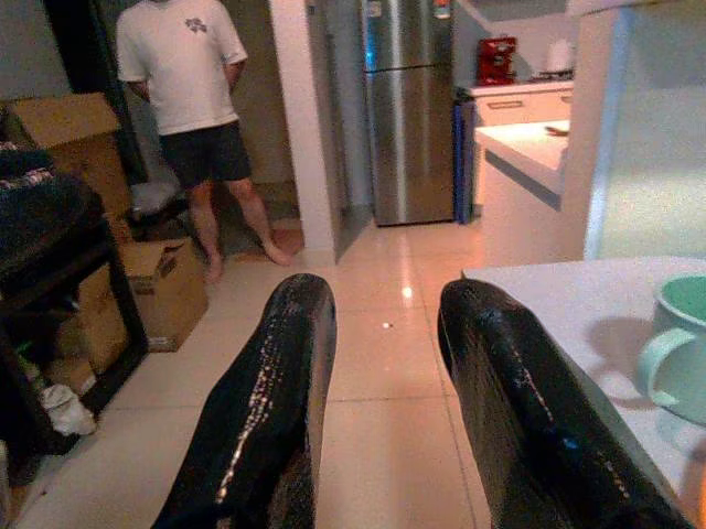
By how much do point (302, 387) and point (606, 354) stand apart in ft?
1.200

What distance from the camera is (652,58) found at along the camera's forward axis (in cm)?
48.2

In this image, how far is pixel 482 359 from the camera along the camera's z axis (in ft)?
0.238

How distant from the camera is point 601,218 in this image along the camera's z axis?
56.1 cm

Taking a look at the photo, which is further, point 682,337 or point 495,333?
point 682,337

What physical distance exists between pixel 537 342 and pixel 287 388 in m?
0.039

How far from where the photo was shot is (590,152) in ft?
1.791

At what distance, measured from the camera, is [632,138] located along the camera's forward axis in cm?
51.4

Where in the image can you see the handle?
(653, 369)

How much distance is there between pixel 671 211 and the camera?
1.779 feet

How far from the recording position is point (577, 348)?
37.1 centimetres

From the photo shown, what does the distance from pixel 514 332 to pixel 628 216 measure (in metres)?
0.581

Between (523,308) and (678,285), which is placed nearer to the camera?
(523,308)

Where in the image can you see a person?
[189, 105]

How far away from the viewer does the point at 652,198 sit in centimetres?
54.0

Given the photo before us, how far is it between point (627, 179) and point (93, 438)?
4.633 ft

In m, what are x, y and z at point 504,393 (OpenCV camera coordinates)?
(0.022, 0.019, 0.064)

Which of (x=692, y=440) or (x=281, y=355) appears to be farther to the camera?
(x=692, y=440)

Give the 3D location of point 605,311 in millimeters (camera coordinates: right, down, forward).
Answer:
(238, 49, 418)
